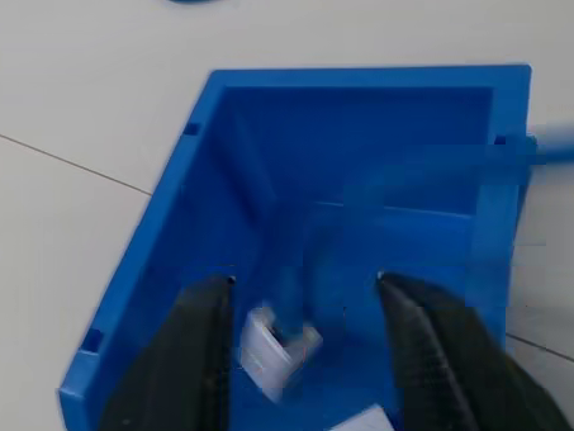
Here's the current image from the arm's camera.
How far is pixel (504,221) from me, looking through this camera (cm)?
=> approximately 14.7 cm
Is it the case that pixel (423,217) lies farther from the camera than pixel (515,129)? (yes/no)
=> yes
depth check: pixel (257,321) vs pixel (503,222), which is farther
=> pixel (257,321)
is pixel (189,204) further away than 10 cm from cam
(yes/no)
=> yes
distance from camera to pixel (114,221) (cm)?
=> approximately 28.5 cm
